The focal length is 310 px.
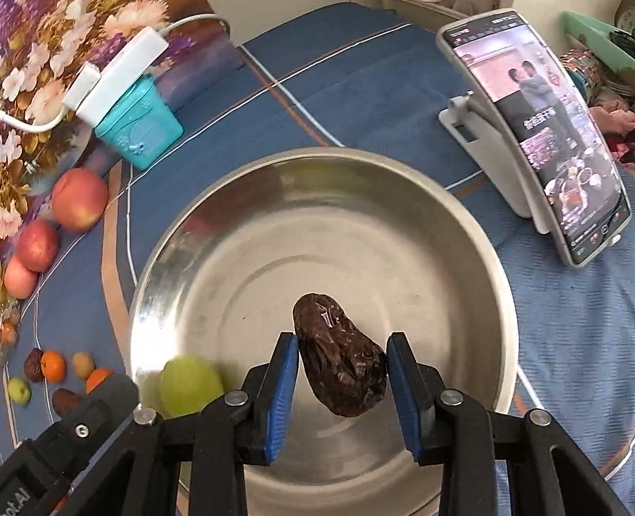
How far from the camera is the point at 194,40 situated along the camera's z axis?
279 mm

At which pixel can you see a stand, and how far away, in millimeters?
(496, 163), 176 millimeters

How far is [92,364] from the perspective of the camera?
21.5 centimetres

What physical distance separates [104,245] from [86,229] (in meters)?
0.058

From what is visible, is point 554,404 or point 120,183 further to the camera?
point 120,183

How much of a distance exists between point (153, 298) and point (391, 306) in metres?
0.161

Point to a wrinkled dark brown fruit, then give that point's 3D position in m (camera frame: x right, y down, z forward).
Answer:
(341, 364), at (0.009, 0.040, 0.110)

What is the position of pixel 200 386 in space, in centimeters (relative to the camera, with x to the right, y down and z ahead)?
(-7.0, 7.5, 15.9)

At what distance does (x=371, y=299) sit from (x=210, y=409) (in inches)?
4.67

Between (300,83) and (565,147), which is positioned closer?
(565,147)

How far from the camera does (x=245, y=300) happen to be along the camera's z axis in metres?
0.197

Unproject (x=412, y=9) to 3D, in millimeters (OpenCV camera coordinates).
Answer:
(129, -366, 317)

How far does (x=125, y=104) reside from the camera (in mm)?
234

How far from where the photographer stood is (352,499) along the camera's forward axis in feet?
0.404

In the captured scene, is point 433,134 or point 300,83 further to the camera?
point 300,83

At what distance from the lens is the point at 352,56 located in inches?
10.75

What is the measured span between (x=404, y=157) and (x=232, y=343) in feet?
0.570

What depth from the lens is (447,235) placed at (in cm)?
15.0

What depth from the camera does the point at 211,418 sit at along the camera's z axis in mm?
70
